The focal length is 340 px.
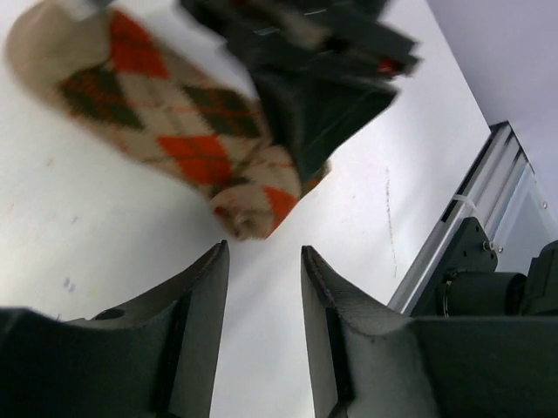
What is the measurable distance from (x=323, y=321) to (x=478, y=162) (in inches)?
16.94

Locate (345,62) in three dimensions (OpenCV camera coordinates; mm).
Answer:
(29, -63, 143)

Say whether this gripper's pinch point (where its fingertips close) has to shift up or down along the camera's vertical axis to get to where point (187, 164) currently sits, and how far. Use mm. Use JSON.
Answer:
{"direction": "up", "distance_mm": 45}

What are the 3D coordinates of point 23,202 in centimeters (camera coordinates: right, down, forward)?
(-12.5, -0.4, 16.6)

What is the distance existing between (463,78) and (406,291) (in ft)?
0.964

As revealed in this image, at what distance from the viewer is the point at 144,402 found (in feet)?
0.211

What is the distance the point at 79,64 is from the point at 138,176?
6.4 cm

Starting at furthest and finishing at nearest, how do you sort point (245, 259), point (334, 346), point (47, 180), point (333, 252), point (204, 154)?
point (333, 252) > point (245, 259) > point (204, 154) > point (47, 180) > point (334, 346)

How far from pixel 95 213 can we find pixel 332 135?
5.40 inches

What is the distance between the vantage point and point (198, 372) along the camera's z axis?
95 millimetres

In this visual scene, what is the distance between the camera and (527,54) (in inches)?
15.95

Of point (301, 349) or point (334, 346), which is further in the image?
point (301, 349)

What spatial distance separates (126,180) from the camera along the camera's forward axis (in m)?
0.193

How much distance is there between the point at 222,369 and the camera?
0.208 meters

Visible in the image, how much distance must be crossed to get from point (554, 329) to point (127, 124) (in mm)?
197

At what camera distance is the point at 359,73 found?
0.507 feet

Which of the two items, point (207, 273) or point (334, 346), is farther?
point (207, 273)

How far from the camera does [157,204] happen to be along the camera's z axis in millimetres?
200

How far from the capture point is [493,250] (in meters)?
0.384

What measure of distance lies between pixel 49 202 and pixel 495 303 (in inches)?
12.64

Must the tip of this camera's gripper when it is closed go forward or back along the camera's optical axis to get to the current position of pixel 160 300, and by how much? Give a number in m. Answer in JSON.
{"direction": "back", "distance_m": 0.064}

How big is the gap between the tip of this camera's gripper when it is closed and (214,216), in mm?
78

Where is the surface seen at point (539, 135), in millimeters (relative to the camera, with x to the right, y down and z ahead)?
(360, -105, 464)

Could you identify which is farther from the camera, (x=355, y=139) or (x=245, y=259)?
(x=355, y=139)

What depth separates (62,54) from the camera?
0.546ft

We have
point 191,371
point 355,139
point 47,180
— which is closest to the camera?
point 191,371

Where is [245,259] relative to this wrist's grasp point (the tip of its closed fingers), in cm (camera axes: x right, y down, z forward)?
(-1.5, 1.4, 7.7)
